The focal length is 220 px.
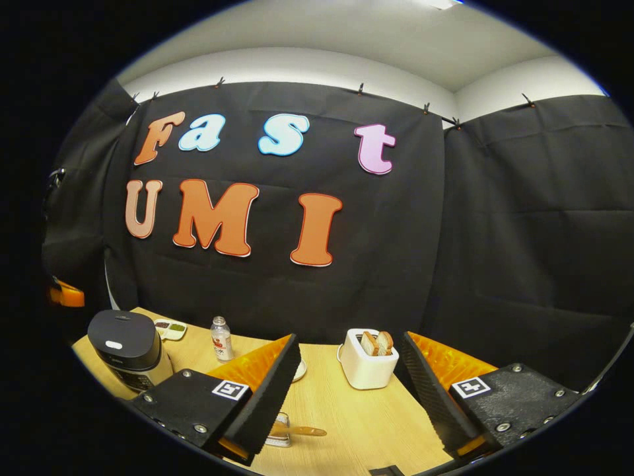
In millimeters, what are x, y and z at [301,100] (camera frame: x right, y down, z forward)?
(-103, -719, 785)

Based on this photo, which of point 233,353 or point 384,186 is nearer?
point 233,353

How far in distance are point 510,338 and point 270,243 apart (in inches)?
38.15

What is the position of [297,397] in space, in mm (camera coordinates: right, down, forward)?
(-78, 489, 420)

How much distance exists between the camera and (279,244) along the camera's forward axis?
0.808 meters

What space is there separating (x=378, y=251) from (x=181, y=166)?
0.972m

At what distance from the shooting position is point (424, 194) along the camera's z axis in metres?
0.846

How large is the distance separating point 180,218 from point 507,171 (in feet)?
4.434

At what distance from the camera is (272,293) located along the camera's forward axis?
0.813 meters

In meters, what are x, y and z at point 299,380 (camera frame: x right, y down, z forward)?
(-0.075, 0.489, 0.510)

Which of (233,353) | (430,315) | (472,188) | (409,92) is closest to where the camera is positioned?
(233,353)

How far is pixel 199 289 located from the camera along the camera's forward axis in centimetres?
78.8

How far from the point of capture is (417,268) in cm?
85.0

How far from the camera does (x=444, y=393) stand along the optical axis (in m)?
0.055

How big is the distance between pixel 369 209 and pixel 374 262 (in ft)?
0.808

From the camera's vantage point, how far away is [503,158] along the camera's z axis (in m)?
0.550

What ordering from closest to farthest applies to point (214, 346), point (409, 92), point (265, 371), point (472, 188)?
point (265, 371) → point (214, 346) → point (472, 188) → point (409, 92)

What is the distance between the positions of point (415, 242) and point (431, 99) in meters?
1.428

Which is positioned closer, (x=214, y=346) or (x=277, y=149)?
(x=214, y=346)

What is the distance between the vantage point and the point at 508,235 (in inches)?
20.44

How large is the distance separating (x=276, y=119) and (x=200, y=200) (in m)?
0.499

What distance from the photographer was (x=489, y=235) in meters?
0.608
